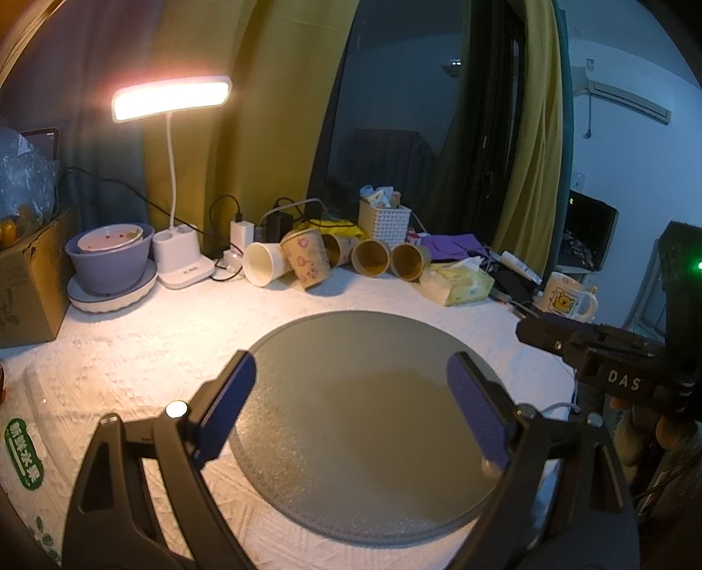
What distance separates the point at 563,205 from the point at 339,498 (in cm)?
139.6

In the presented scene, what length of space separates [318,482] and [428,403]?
0.142 meters

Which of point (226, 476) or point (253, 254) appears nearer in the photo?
point (226, 476)

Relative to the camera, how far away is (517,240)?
1.066 meters

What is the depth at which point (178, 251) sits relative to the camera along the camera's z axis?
0.396 meters

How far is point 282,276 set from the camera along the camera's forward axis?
0.459 metres

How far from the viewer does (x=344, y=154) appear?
26.53 inches

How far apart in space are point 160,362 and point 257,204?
0.362 meters

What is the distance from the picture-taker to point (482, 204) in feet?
3.674

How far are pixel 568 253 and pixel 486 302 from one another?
1.457 meters

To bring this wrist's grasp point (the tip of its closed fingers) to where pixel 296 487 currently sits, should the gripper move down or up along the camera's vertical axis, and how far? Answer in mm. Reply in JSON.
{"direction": "down", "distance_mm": 120}

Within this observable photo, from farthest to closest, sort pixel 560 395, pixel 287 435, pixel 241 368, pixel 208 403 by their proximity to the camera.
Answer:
pixel 560 395
pixel 287 435
pixel 241 368
pixel 208 403

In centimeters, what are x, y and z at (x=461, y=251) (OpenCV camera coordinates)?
(29.7, -8.8, 66.3)

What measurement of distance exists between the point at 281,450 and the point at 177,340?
0.624 ft

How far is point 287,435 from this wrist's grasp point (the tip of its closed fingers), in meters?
0.131

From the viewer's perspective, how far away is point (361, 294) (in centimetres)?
46.4

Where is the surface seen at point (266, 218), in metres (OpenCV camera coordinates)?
(-0.167, -0.133, 0.518)

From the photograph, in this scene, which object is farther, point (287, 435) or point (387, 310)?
point (387, 310)

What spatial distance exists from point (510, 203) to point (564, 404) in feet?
3.387

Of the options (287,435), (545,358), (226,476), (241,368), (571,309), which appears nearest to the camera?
(241,368)

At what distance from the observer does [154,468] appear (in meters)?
0.133

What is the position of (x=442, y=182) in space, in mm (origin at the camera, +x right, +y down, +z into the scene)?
(456, -495, 1181)

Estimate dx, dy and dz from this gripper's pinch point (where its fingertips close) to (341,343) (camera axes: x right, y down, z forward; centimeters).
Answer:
(-0.9, 3.9, 20.1)

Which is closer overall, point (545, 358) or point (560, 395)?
point (560, 395)

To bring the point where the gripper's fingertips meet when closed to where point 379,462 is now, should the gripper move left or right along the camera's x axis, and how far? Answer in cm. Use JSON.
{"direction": "right", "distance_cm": 2.6}

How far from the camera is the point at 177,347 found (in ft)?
0.871

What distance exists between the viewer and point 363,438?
0.211m
